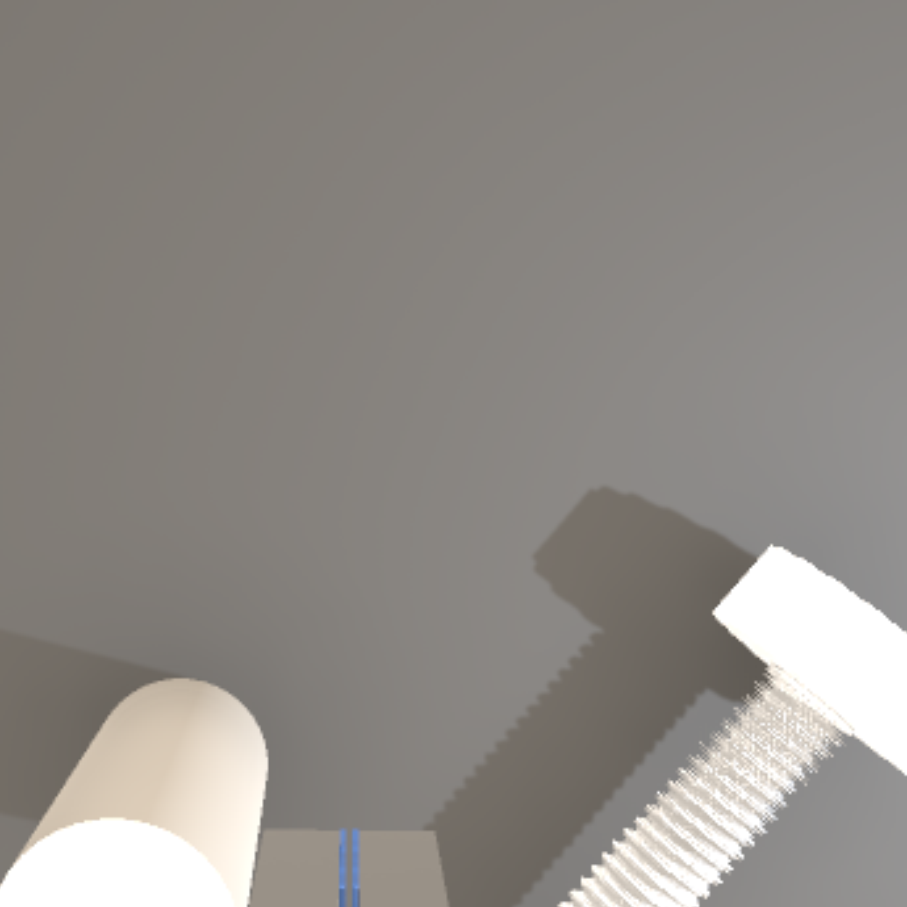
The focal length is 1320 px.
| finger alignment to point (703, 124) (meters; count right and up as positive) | [0.072, 0.108] |
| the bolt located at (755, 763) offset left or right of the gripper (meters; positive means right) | 0.075 |
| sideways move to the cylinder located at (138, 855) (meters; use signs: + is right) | -0.030 |
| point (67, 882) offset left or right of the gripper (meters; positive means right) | -0.041 |
